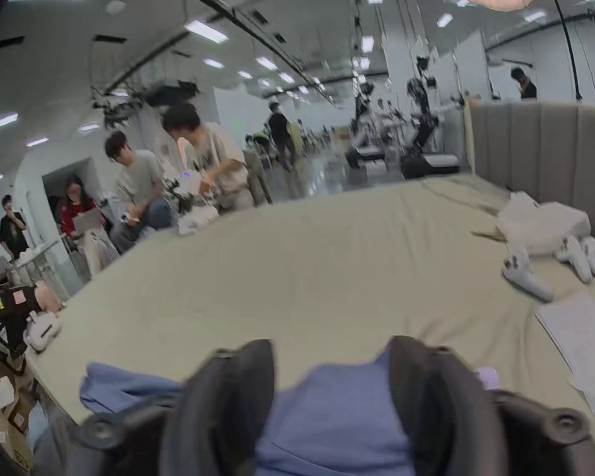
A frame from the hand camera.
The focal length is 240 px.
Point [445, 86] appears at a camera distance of 2.719 m.
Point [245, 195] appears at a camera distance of 1.420 m.
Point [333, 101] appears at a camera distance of 6.515 m.
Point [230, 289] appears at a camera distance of 0.566 m.
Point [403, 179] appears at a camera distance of 2.737 m.
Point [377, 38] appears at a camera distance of 4.945 m.
